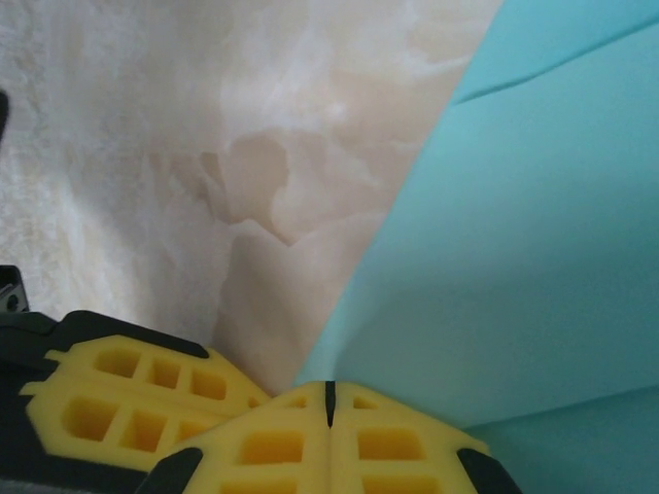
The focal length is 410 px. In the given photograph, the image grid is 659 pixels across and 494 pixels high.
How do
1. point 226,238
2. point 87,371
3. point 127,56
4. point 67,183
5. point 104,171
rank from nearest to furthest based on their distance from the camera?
point 87,371
point 226,238
point 127,56
point 104,171
point 67,183

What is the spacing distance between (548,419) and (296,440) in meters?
0.043

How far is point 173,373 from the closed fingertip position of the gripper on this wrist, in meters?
0.048

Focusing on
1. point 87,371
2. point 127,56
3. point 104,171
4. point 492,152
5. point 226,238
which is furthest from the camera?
point 104,171

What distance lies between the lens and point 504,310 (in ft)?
0.230

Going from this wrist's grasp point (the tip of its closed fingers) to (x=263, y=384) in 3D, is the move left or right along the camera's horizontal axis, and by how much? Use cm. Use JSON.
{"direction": "left", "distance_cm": 2.1}

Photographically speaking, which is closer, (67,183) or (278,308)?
(278,308)

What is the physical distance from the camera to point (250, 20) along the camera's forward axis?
10.3 centimetres

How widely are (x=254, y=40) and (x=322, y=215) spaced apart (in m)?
0.050

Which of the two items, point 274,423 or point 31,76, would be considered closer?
point 274,423

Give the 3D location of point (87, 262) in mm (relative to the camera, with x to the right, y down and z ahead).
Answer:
(-129, 6, 213)

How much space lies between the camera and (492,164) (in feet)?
0.225

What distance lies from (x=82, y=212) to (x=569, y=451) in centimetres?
22.5

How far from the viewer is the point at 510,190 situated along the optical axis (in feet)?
0.221

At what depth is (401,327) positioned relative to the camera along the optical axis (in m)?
0.084

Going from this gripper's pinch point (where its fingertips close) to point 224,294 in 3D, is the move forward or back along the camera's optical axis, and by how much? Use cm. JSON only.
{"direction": "forward", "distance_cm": 3.6}

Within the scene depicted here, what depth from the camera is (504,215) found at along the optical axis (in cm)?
6.8

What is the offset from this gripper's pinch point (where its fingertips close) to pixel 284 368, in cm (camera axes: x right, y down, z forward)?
(-1.3, -0.2, 2.0)

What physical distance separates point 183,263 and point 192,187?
0.093 ft

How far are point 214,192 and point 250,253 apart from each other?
0.024 metres

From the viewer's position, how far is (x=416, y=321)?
8.1cm

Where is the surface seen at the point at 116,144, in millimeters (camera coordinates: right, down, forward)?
(-89, -45, 168)

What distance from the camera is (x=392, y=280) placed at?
0.277ft

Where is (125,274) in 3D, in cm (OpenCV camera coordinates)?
(-9.2, 1.0, 18.1)

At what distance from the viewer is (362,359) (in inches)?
3.57

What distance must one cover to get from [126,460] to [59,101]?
0.202m

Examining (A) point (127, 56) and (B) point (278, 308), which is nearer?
(B) point (278, 308)
